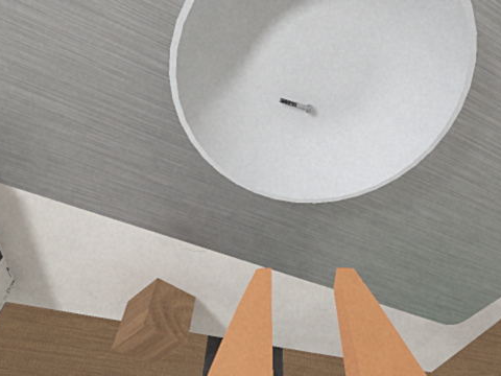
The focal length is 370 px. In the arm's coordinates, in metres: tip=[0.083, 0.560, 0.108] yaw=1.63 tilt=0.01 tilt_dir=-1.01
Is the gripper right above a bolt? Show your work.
Bolt: pixel (296, 104)
Going straight down, the gripper lands at: (289, 91)
Offset right in the image ≈ 0.005 m
Offset up in the image ≈ -0.006 m
Image right, in the arm's axes = (cos(yaw), sin(yaw)) = (cos(1.63), sin(1.63)) = (-0.059, 0.998)
Image up, in the arm's axes = (-sin(yaw), cos(yaw)) = (-0.998, -0.059)
Move = offset right × image right + offset up × image up = 0.005 × (-0.059, 0.998) + (-0.006) × (-0.998, -0.059) = (0.006, 0.005) m
New position = tip + move = (0.083, 0.560) + (0.006, 0.005) = (0.089, 0.565) m
Length of the move = √(0.006² + 0.005²) = 0.008 m
Lined up (within 0.02 m)? 0.008 < 0.02, so yes
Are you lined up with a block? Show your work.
Block: pixel (156, 322)
Going straight down, the gripper lands at: (289, 91)
Offset right in the image ≈ -0.103 m
Offset up in the image ≈ -0.184 m
Image right, in the arm's axes = (cos(yaw), sin(yaw)) = (cos(1.63), sin(1.63)) = (-0.059, 0.998)
Image up, in the arm's axes = (-sin(yaw), cos(yaw)) = (-0.998, -0.059)
Move = offset right × image right + offset up × image up = -0.103 × (-0.059, 0.998) + (-0.184) × (-0.998, -0.059) = (0.190, -0.092) m
New position = tip + move = (0.083, 0.560) + (0.190, -0.092) = (0.273, 0.468) m
Length of the move = √(0.190² + (-0.092)²) = 0.211 m
Lined up (within 0.02 m)? 0.211 ≥ 0.02, so no
